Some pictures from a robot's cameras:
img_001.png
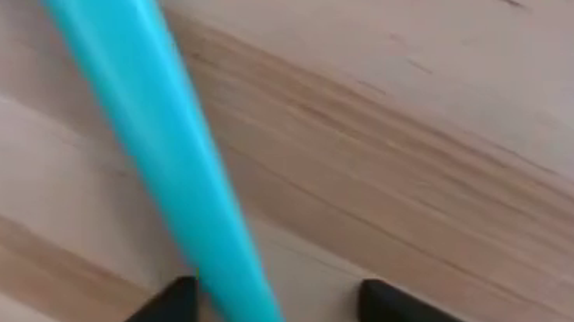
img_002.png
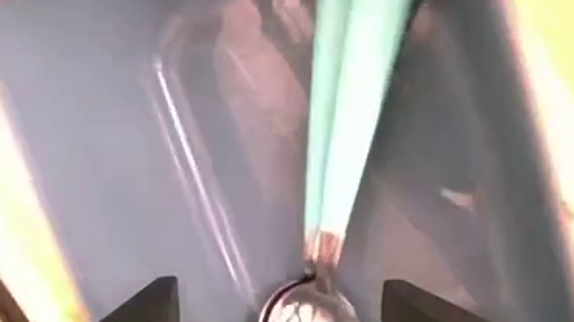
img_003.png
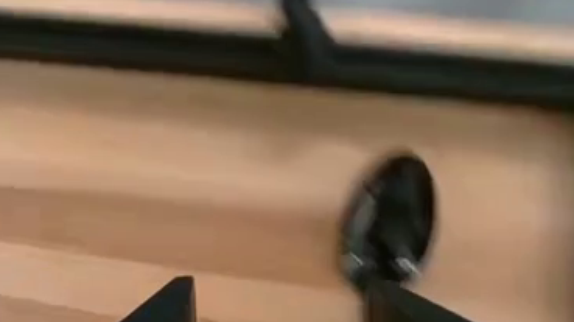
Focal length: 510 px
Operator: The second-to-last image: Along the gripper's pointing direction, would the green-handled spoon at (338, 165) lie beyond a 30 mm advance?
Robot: yes
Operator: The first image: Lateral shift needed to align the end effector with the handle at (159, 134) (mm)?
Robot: That's 25 mm to the left.
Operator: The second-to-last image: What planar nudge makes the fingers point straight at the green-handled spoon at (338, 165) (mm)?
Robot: Shift it 21 mm to the right and 9 mm up.
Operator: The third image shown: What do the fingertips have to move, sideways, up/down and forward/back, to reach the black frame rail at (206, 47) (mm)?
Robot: I'd say 32 mm to the left, 44 mm up and 168 mm forward.
